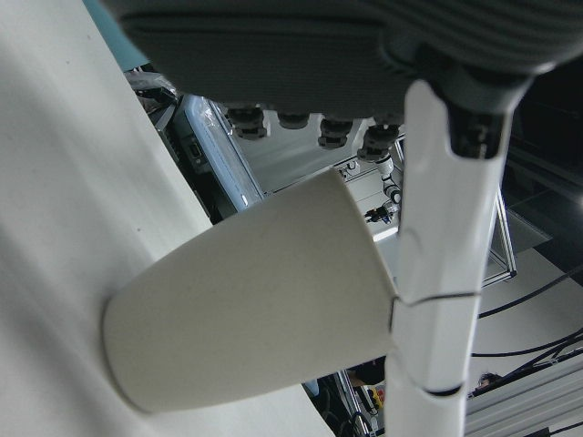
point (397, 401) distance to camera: 103 millimeters
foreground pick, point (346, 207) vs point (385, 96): point (385, 96)
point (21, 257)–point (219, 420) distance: 143 millimeters
